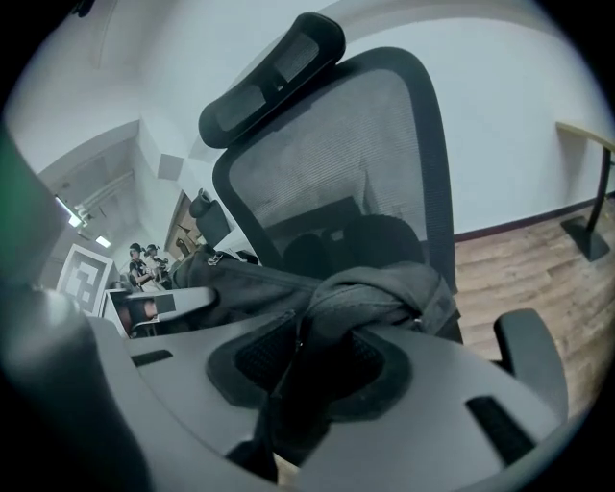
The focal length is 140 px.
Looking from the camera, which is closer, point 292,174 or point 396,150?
point 396,150

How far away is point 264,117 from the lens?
0.237 meters

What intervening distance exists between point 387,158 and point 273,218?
0.267m

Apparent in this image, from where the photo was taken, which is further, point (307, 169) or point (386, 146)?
point (307, 169)

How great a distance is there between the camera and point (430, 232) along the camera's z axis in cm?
20.6

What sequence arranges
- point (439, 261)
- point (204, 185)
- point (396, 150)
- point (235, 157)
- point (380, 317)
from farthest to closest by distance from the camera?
point (204, 185) > point (235, 157) > point (439, 261) > point (396, 150) > point (380, 317)

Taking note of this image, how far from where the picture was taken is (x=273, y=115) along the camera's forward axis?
0.235 m

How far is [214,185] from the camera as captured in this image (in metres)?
0.350

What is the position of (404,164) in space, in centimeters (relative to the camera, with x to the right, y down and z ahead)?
(14.9, -12.6, 18.7)

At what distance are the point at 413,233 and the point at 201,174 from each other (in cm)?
143.4

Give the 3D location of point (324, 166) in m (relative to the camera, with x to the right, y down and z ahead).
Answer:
(0.028, -0.145, 0.249)

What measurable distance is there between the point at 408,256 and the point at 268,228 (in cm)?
31.4

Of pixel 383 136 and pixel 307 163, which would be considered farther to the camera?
pixel 307 163

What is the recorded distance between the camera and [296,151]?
0.264 m

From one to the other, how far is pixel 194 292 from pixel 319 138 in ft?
1.016

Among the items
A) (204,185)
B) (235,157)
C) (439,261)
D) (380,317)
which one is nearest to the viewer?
(380,317)

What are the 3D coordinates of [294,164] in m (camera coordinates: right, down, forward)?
(-0.031, -0.165, 0.275)

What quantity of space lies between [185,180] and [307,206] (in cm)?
142.1

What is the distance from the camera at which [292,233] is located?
325mm

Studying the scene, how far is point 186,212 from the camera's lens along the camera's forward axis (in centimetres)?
174.3

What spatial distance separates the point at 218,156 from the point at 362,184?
124.3 cm

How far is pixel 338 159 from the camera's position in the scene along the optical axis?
23.3 cm

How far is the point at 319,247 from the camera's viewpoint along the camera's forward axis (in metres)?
0.306
